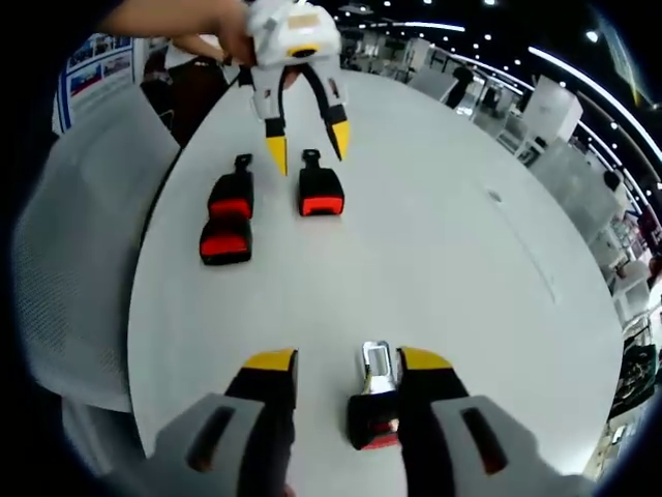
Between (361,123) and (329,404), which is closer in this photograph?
(329,404)

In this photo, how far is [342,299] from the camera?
7.50 inches

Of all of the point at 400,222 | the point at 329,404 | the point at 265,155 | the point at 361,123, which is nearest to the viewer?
the point at 329,404

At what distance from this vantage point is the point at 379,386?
14.4 centimetres

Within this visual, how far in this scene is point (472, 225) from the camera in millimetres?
287

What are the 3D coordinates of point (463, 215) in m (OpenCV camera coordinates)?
(0.194, -0.058, 0.297)

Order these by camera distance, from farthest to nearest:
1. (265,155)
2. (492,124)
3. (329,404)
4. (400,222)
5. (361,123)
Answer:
(492,124)
(361,123)
(265,155)
(400,222)
(329,404)

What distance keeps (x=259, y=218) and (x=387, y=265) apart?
14.8 cm

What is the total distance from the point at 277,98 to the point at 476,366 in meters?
0.333

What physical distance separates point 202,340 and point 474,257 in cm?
31.6

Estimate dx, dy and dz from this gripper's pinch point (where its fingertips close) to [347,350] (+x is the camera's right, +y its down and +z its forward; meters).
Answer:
(0.003, 0.016, 0.039)

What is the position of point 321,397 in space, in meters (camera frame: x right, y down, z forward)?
(-0.013, 0.108, 0.139)

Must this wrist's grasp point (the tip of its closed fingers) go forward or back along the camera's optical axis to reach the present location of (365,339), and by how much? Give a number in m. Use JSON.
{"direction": "forward", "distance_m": 0.047}

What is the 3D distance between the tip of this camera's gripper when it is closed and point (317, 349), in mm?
44

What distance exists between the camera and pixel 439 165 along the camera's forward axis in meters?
0.387

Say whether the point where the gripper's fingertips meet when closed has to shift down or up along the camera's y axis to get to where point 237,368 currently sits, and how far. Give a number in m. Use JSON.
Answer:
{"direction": "down", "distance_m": 0.027}

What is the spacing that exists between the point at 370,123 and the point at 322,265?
1.393 feet

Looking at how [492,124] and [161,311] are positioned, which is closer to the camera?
[161,311]

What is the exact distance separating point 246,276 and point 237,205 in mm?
74

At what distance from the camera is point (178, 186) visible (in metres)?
0.248

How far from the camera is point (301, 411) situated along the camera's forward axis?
5.12 inches

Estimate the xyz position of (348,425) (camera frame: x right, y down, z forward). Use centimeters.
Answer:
(0.7, 12.9, 12.8)

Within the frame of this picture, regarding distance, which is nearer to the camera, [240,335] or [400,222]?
[240,335]

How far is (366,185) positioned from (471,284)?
7.46 inches

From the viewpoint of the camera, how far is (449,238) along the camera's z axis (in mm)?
259

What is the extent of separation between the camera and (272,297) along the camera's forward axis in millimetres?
181

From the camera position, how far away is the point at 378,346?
16.7 cm
